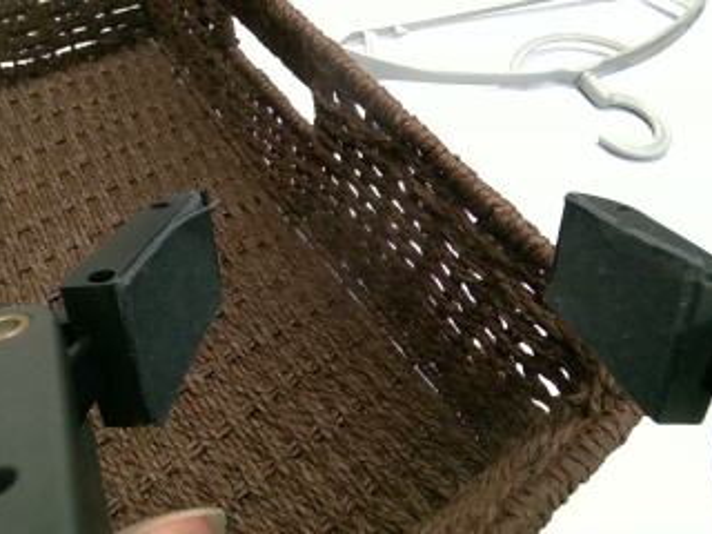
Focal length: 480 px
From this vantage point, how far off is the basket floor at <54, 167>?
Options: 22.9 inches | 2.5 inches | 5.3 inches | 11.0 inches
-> 11.0 inches
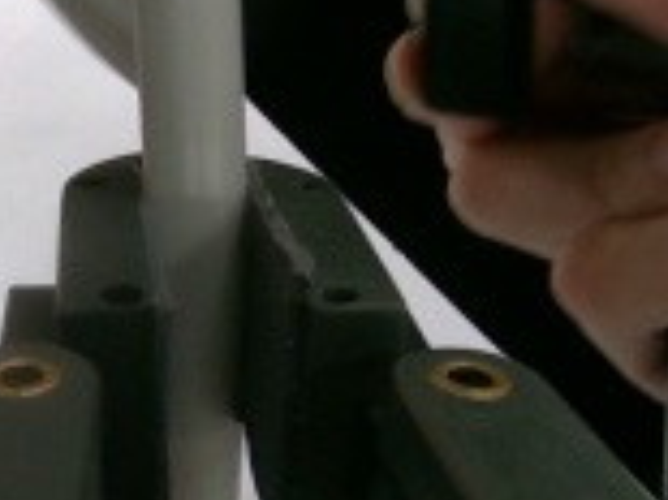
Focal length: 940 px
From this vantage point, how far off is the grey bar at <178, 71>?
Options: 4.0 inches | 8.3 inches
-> 4.0 inches
